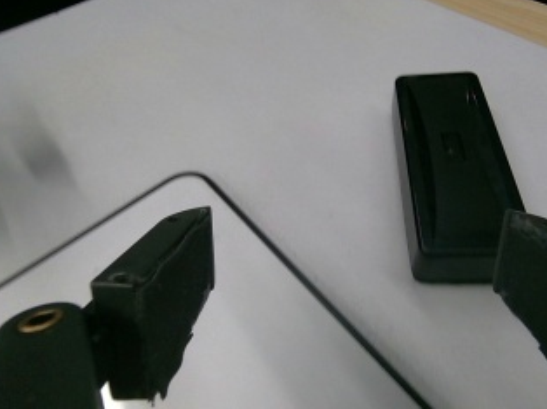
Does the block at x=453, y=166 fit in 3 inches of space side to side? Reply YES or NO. YES
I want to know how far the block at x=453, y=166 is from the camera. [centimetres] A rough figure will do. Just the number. 18
